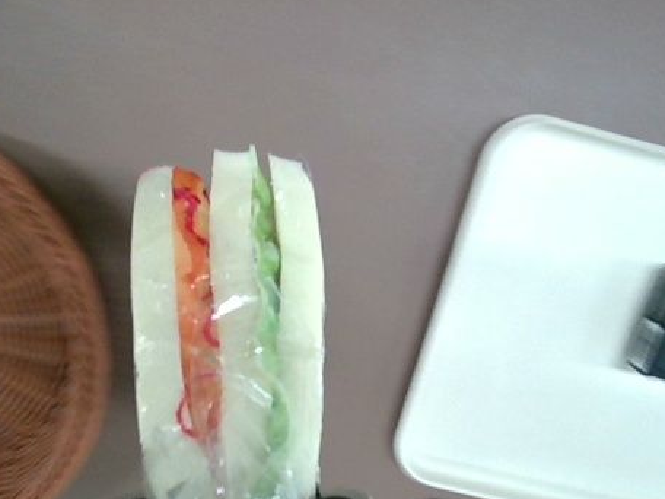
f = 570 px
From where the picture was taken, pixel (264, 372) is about 4 inches away.
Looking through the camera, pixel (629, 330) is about 16 inches away.
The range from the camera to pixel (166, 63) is 14 inches.
